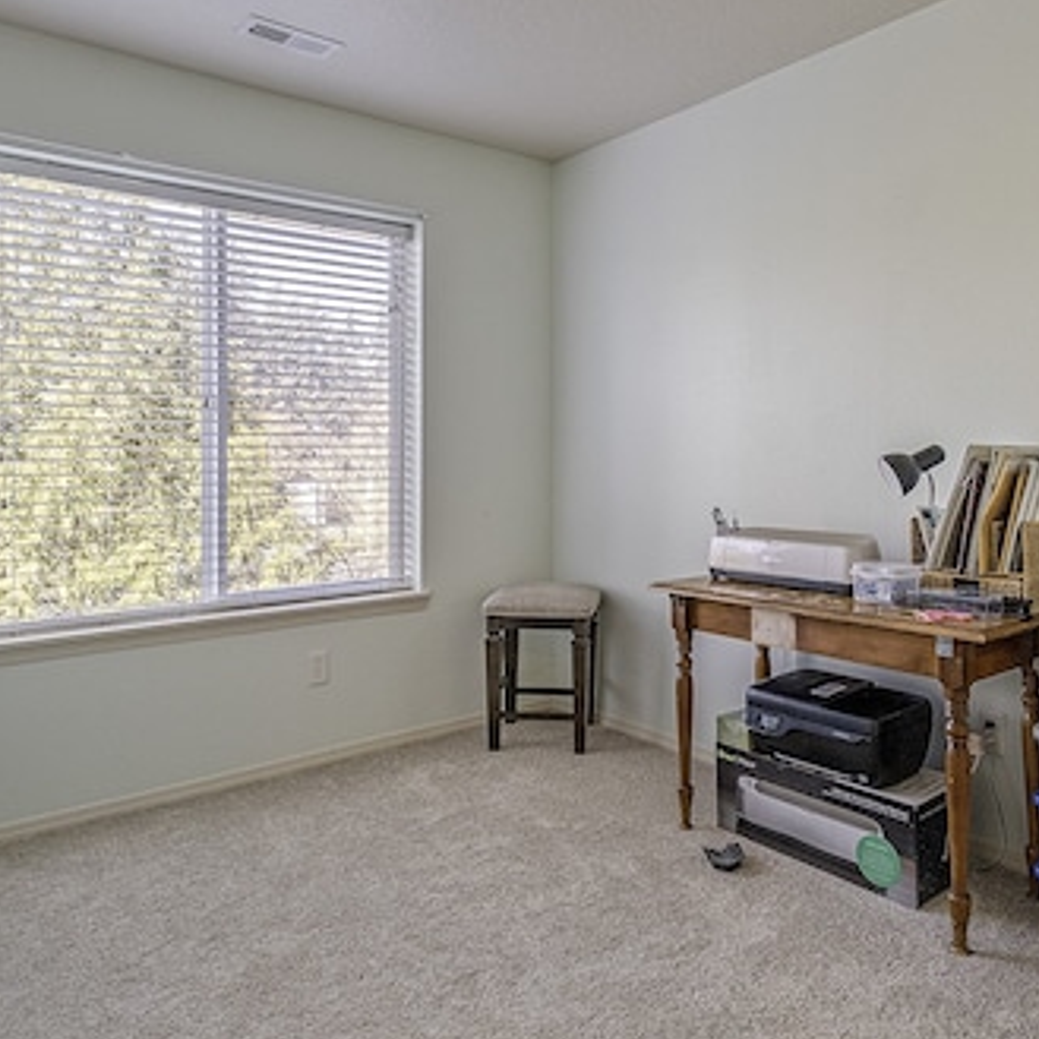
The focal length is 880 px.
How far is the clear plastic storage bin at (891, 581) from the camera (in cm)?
230.9
